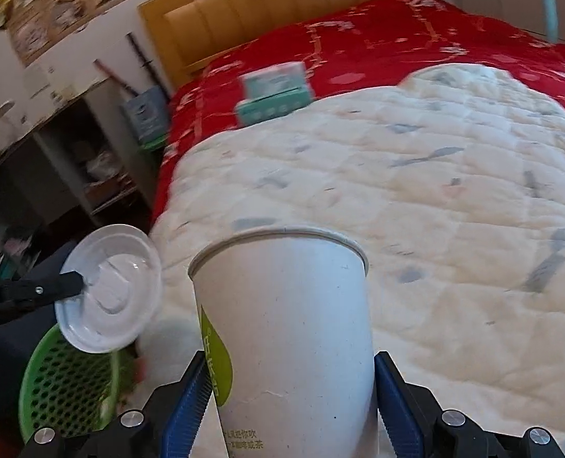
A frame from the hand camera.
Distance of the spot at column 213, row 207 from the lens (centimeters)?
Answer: 36.1 centimeters
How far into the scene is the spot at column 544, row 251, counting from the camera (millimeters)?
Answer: 192 millimeters
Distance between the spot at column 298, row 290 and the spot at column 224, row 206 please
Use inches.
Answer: 10.8 inches
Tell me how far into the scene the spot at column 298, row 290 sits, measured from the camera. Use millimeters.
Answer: 92 millimeters
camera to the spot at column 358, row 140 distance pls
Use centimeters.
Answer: 42.6 centimeters
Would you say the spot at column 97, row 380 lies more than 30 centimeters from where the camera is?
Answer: yes
